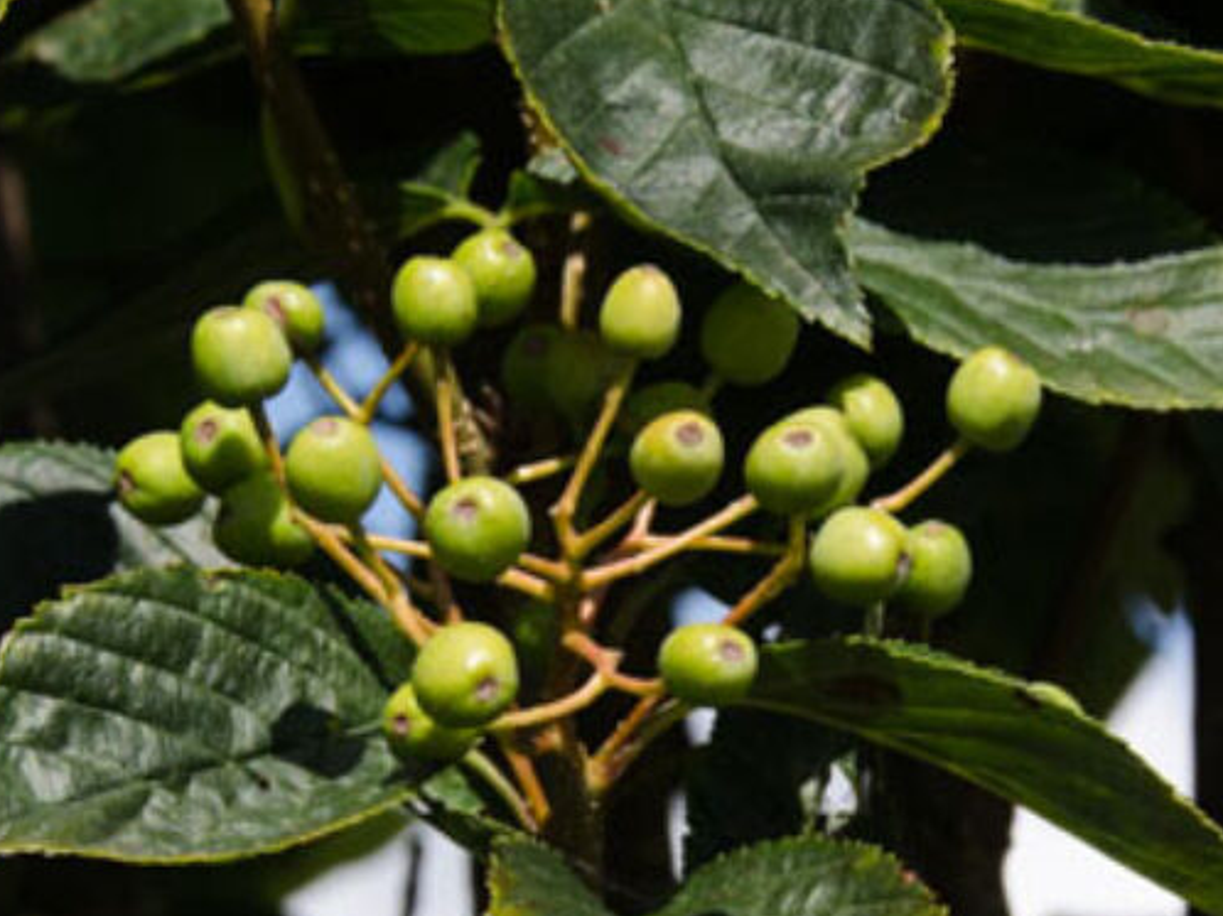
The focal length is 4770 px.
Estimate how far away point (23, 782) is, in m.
0.405
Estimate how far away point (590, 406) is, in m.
0.436
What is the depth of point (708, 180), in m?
0.413
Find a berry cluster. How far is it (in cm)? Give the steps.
Position in the image: (566, 489)
Opposite edges: (116, 467), (963, 541)
Size in the image = √((963 − 116)² + (541 − 467)²) = 850 px
True size ≈ 7.5 cm
Distance from the camera = focal length × true size ÷ size in the image = 4770 × 7.5 ÷ 850 = 42.1 cm
